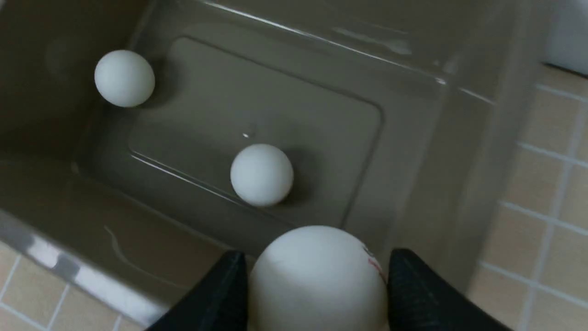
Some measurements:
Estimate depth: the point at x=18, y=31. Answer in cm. I'd say 26.4 cm.
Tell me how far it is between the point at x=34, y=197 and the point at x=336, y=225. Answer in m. I'd say 0.183 m.
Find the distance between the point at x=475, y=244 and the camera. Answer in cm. Its depth is about 17.2 cm.
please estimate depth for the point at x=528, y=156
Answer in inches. Looks like 10.4 in.
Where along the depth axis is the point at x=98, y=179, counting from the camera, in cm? Its depth is about 31.3 cm.
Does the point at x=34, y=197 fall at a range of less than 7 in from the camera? no
